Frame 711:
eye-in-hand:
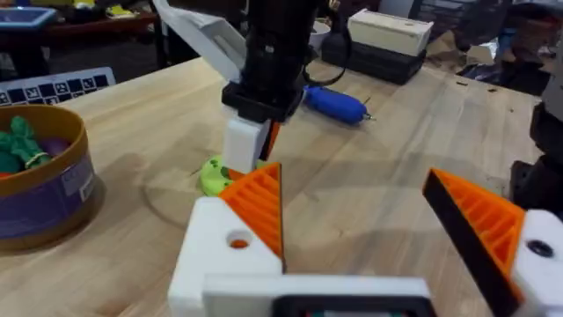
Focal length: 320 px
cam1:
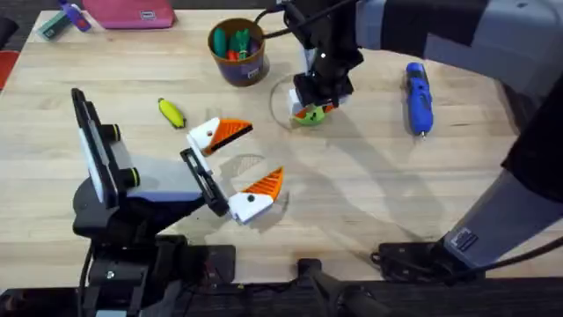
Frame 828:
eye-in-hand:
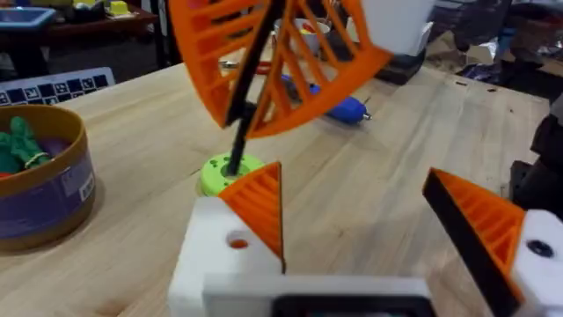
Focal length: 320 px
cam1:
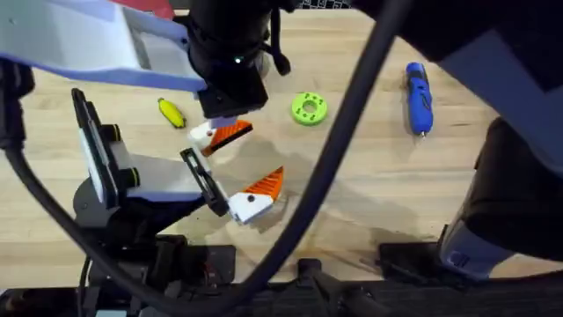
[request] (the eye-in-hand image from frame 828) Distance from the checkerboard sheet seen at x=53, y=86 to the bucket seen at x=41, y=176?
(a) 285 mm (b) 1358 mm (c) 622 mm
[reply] (b)
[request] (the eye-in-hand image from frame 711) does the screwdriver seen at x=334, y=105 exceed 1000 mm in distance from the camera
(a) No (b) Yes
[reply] (a)
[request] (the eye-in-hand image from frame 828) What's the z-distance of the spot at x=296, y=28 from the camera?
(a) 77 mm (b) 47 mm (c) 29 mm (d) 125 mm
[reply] (d)
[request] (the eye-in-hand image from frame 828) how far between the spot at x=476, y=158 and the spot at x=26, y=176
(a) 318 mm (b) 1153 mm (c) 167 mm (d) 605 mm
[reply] (d)
